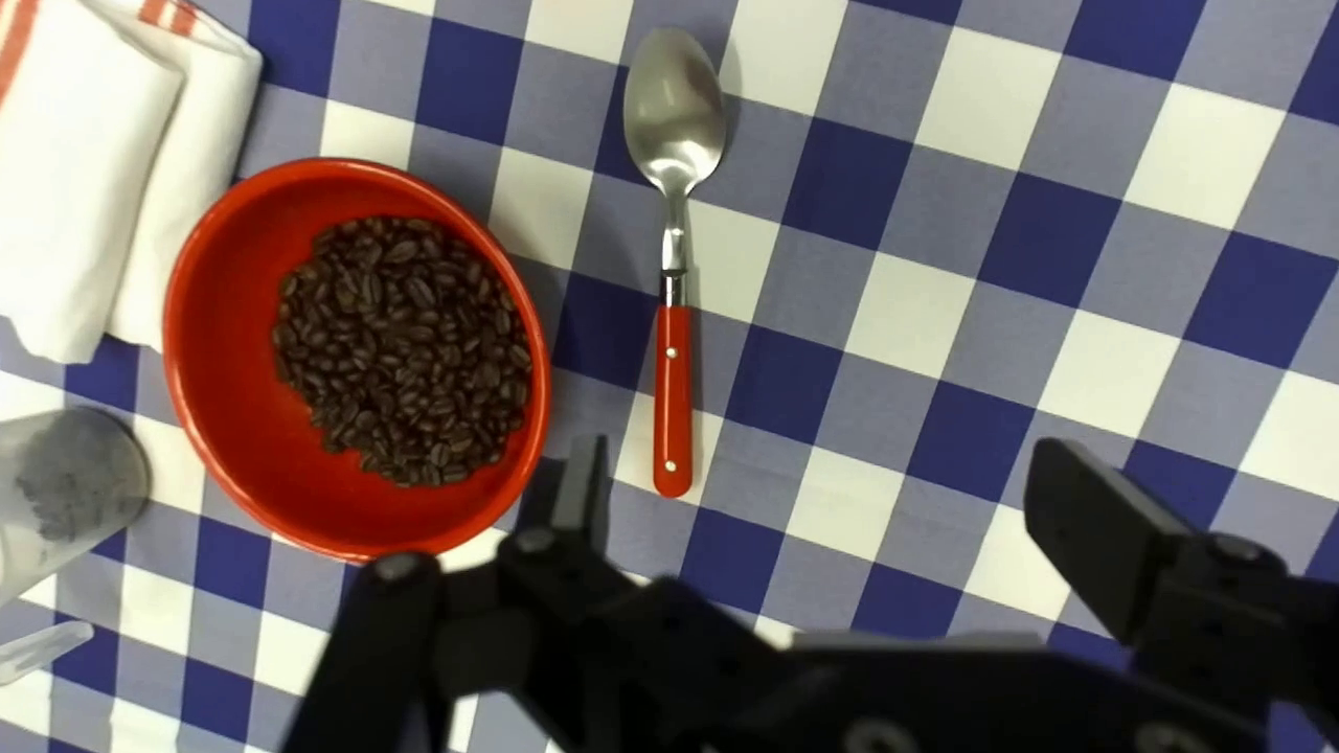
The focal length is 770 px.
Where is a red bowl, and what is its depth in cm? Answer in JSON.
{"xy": [225, 367], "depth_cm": 32.8}
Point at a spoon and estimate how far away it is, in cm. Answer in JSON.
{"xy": [673, 388], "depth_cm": 32.2}
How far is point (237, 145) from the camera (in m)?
0.34
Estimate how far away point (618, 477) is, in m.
0.35
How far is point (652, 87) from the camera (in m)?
0.28
